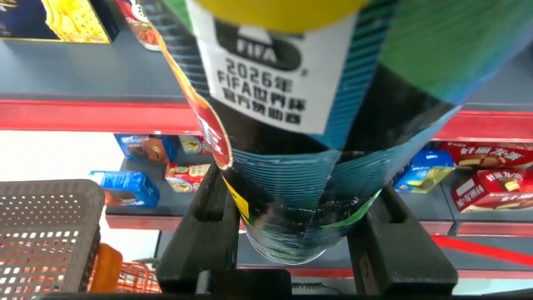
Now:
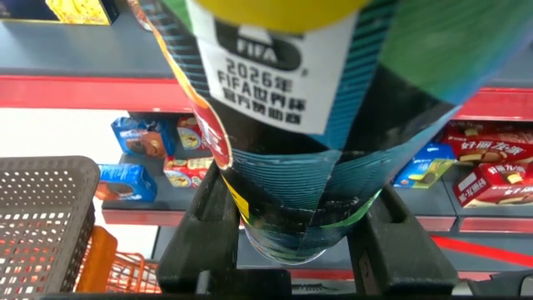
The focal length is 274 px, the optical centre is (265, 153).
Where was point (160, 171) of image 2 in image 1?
[162, 176]
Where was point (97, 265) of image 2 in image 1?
[103, 283]
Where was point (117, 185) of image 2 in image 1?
[120, 192]
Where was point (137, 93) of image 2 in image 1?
[139, 119]
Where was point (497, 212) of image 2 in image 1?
[494, 217]
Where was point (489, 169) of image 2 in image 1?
[487, 176]
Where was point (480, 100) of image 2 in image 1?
[478, 123]
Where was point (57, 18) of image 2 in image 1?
[57, 37]
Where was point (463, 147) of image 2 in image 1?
[462, 152]
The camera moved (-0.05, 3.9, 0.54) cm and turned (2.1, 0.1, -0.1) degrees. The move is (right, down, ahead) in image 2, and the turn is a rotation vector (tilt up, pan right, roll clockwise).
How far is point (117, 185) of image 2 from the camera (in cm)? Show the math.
Same point in image 1: (120, 192)
Lens distortion: small
Without the rotation = (120, 192) rotated by (-2.1, -0.1, 0.1) degrees = (118, 202)
Shift in y = 202 - 185 = 17 px
Pixels from centre = 202 - 153 = 49 px
Depth = (focal length * move down - pixels from centre * move ahead) / shift = (274 * 3.9 - 49 * 0.54) / 17 = (1068.6 - 26.46) / 17 = 1042.14 / 17 = 61.3 cm
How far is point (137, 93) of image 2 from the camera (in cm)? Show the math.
Same point in image 1: (139, 119)
Lens distortion: small
Without the rotation = (139, 119) rotated by (-2.1, -0.1, 0.1) degrees = (139, 129)
Shift in y = 129 - 93 = 36 px
Pixels from centre = 129 - 153 = -24 px
Depth = (focal length * move down - pixels from centre * move ahead) / shift = (274 * 3.9 - (-24) * 0.54) / 36 = (1068.6 - (-12.96)) / 36 = 1081.56 / 36 = 30.0 cm
